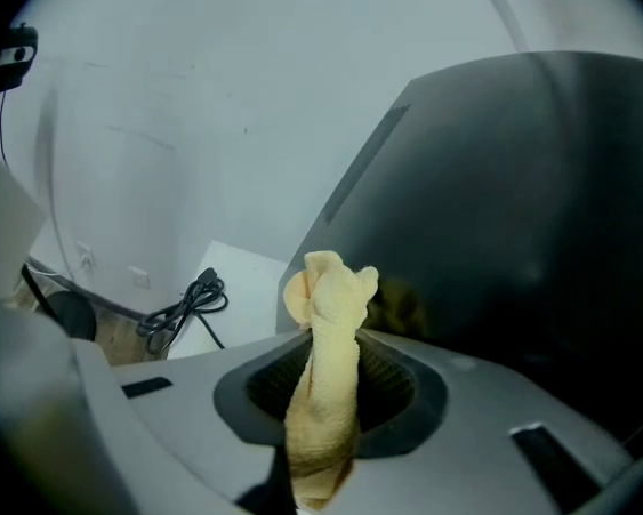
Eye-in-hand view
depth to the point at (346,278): 11.2 centimeters
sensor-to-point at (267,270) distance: 44.6 centimeters
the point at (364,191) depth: 18.5 centimeters
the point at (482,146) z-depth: 7.1 centimeters
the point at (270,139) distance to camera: 37.2 centimeters
